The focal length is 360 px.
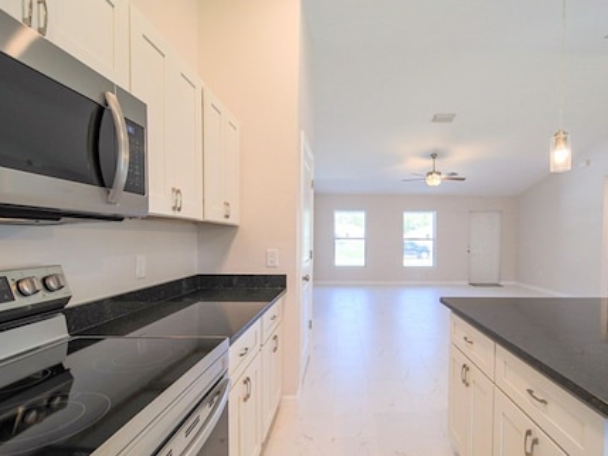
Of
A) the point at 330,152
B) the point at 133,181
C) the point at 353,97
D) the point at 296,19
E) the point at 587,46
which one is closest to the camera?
the point at 133,181

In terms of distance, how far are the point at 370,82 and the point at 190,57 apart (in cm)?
260

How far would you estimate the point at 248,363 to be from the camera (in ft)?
5.67

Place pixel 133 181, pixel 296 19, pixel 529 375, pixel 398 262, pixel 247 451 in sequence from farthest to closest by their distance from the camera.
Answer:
1. pixel 398 262
2. pixel 296 19
3. pixel 247 451
4. pixel 133 181
5. pixel 529 375

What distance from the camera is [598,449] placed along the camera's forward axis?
2.53ft

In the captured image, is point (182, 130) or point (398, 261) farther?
point (398, 261)

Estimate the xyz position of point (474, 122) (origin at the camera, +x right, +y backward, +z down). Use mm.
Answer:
(2733, -5473, -1673)

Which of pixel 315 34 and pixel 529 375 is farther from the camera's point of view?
pixel 315 34

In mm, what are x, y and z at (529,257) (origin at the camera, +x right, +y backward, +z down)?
(5767, -8375, 740)

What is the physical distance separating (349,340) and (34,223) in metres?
3.67

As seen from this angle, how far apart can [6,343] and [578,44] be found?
16.6 feet

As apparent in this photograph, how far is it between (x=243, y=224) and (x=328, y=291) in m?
5.84

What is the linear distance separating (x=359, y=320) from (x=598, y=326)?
4.12 metres

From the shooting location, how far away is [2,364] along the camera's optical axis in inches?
45.2

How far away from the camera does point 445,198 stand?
363 inches

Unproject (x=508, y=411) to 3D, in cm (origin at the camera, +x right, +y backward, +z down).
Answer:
(80, -126, 72)

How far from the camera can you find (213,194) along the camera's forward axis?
229 cm

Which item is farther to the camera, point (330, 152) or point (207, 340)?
point (330, 152)

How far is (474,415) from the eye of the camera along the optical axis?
1619 mm

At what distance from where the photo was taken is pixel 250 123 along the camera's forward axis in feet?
9.35

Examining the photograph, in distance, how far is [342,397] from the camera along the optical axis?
111 inches

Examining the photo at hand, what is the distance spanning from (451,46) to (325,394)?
370 cm

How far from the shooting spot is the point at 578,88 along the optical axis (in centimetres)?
456
